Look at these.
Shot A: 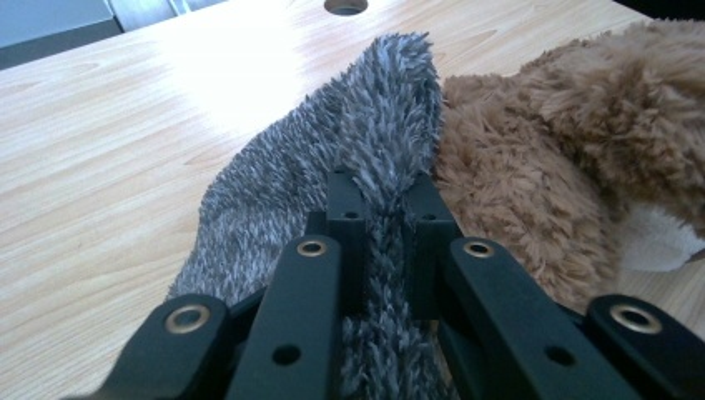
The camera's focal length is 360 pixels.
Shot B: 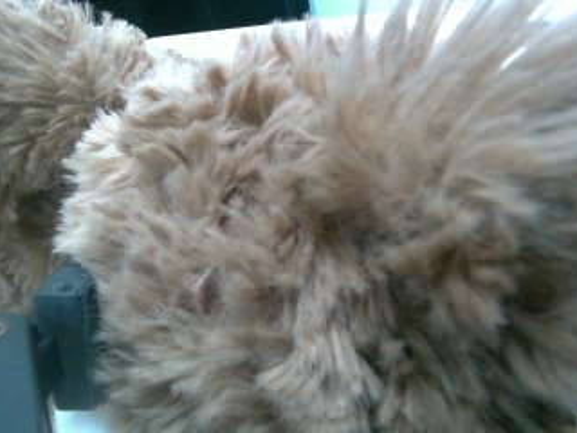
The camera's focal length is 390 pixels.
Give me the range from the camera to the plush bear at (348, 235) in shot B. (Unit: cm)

About 6.5 centimeters.

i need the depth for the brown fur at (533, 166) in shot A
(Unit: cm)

About 13.4 centimeters.

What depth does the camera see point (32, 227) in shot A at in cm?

About 24.1 centimeters.

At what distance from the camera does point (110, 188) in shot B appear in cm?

About 7.3 centimeters.

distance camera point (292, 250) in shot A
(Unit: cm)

About 7.6 centimeters.

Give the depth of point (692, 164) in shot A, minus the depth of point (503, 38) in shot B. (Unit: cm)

5.3 centimeters.

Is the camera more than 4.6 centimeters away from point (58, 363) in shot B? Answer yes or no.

Yes.

